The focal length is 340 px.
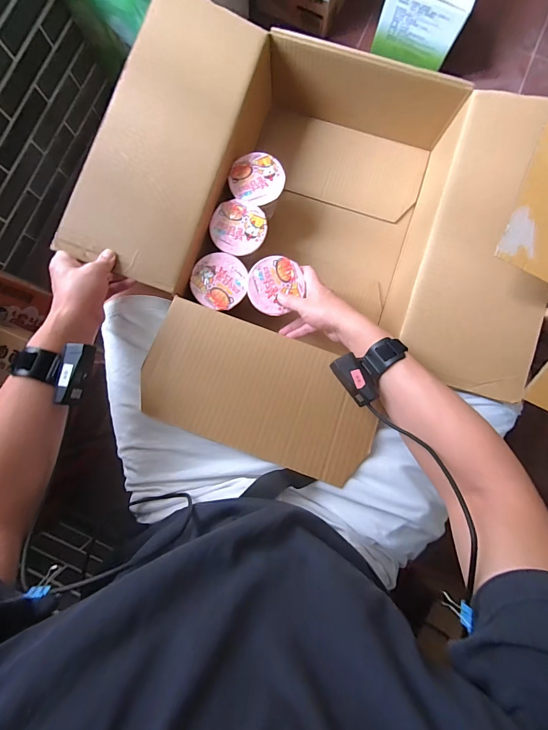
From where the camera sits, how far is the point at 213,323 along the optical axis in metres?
0.516

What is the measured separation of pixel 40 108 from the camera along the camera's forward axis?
2.946 ft

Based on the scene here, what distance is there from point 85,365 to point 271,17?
1502 millimetres

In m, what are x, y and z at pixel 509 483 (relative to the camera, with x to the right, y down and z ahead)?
(0.230, 0.114, 0.342)

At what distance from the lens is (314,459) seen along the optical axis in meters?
0.485

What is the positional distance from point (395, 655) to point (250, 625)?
0.099 m

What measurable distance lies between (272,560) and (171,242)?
1.464ft

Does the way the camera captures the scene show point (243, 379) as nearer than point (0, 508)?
No

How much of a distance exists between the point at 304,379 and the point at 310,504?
0.573 ft

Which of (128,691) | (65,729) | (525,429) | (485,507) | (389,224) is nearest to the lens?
(65,729)

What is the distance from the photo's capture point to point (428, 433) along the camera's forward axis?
396mm

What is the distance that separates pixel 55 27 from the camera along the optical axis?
2.713ft

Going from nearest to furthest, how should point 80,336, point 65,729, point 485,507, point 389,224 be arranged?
point 65,729
point 485,507
point 80,336
point 389,224

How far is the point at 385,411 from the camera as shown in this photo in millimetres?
441

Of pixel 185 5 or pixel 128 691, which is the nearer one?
pixel 128 691

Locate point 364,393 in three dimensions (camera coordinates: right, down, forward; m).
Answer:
(0.115, 0.035, 0.437)

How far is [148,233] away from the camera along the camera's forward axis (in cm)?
50.4

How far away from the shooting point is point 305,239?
678mm

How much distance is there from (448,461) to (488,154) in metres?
0.464

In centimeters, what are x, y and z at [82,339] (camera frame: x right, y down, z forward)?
(-24.6, -3.5, 42.9)

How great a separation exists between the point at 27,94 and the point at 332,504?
1236 mm

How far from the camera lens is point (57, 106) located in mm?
940

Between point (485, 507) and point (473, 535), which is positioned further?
point (485, 507)
